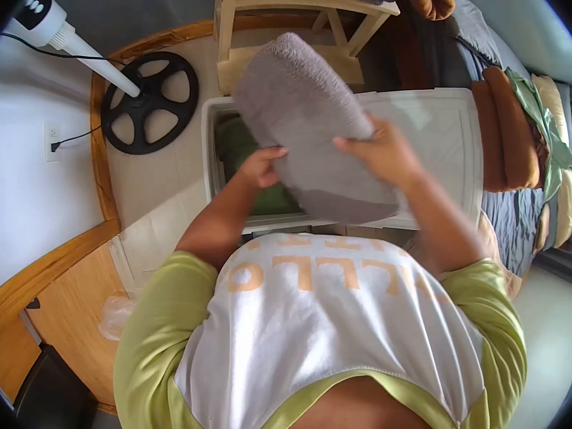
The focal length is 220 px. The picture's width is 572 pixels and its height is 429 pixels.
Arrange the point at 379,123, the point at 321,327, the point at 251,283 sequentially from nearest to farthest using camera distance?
the point at 321,327 → the point at 251,283 → the point at 379,123

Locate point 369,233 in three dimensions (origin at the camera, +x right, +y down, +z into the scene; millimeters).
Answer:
(325, 75, 809)

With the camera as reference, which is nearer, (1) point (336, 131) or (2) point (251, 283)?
(2) point (251, 283)

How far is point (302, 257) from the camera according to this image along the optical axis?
0.22m

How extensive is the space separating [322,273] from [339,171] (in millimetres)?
158

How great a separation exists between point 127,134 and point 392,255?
33.29 inches

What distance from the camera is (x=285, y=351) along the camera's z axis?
140 mm

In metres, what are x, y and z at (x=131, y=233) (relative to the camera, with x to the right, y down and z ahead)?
(-0.605, 0.072, 0.704)

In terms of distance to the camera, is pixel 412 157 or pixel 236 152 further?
pixel 236 152

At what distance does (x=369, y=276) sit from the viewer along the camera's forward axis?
20.0 centimetres

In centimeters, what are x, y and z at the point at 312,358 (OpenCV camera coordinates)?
(2.0, 10.6, 13.7)

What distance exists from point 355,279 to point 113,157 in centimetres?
89.0

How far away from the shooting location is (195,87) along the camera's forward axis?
0.65 meters

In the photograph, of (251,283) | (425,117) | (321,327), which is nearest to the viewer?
(321,327)

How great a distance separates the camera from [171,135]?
67.4cm

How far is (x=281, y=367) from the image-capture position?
0.13m

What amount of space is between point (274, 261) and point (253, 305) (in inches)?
2.10

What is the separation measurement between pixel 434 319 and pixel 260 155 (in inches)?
14.92

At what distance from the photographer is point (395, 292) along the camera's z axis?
0.18m

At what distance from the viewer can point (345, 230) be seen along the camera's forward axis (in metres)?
0.89

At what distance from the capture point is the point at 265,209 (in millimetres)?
702

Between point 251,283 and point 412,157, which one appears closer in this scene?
point 251,283

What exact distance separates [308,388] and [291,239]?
0.522 ft
